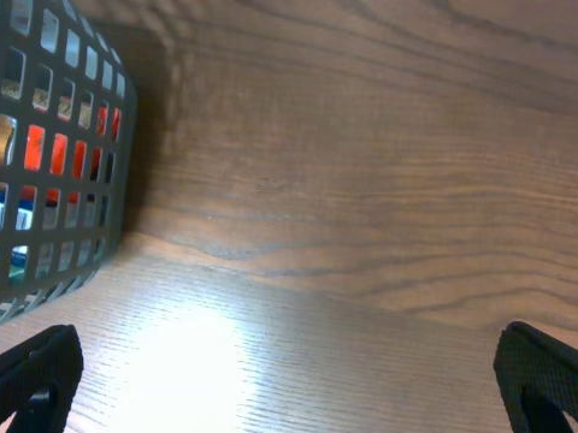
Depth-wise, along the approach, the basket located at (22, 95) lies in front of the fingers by 147 mm.
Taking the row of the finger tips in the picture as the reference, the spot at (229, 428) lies below it.
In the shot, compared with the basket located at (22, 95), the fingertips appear lower.
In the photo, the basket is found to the left of the gripper.
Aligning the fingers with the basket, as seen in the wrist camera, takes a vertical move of 42 mm up.
